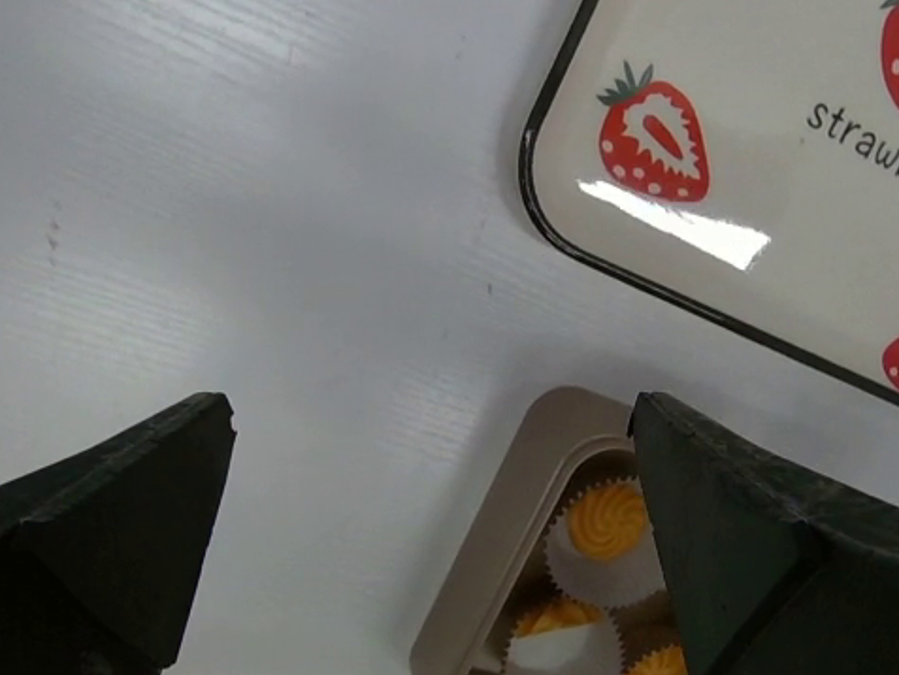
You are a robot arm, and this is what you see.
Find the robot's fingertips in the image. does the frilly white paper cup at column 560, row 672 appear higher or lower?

The frilly white paper cup at column 560, row 672 is lower in the image.

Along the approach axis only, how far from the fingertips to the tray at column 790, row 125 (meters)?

Approximately 0.196 meters.

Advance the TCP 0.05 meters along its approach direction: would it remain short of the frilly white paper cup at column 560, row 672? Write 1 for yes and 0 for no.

0

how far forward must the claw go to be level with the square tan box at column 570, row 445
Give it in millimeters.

Close to 74 millimeters.

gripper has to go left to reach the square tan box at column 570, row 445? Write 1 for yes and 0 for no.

0

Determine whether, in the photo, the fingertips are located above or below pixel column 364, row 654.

The fingertips appear above pixel column 364, row 654 in the photo.

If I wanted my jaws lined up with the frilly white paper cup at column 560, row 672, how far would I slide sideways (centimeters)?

From here, 6.0 centimeters right.

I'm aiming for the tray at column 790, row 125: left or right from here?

That's right.

